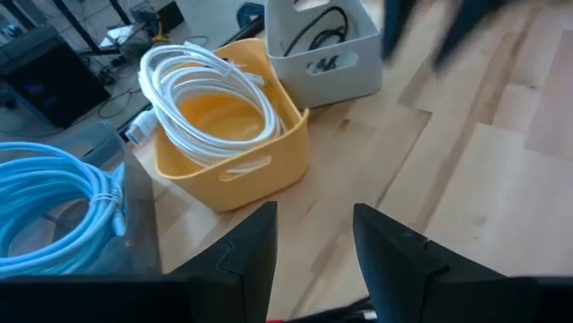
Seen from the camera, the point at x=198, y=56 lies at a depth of 33.5 cm.
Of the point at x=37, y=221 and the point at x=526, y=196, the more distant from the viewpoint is the point at x=37, y=221.
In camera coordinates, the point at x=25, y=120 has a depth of 243.1 cm.
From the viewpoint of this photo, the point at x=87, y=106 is 237.5 cm away.
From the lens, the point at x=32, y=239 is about 31.1 cm away.
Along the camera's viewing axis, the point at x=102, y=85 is 243.1 cm out.
